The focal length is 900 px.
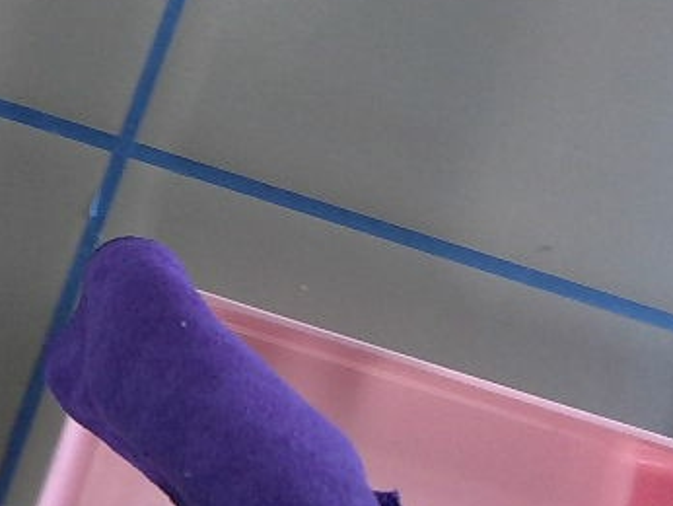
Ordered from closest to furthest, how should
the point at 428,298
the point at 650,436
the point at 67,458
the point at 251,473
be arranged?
the point at 251,473 → the point at 67,458 → the point at 650,436 → the point at 428,298

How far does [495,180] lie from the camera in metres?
0.546

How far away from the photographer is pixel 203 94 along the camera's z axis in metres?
0.526

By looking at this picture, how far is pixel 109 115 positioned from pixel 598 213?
0.976 feet

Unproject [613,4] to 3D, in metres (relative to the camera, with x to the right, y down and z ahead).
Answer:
(0.172, -0.155, 0.566)

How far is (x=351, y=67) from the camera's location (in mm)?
540

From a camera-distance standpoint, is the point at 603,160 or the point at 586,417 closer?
the point at 586,417

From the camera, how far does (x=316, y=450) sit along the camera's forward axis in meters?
0.165

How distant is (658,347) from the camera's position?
21.68 inches

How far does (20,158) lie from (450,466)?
0.994 ft

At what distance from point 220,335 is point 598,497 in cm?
41.8

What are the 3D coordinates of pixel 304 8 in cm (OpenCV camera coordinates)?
(-1.9, -14.8, 53.9)

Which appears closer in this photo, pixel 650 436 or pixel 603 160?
pixel 650 436

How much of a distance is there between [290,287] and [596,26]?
0.819 feet

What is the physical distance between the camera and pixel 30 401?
49.6cm

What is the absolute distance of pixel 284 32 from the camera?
0.536 metres

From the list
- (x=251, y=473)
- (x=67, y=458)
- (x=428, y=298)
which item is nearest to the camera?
(x=251, y=473)

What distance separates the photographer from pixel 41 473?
19.43 inches

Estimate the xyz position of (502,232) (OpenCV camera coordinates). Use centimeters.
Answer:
(9.9, -1.2, 54.4)

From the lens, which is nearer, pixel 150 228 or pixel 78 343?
pixel 78 343

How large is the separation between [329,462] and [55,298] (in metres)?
0.373

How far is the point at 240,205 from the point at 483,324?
0.159 meters

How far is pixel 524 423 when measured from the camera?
0.531 m
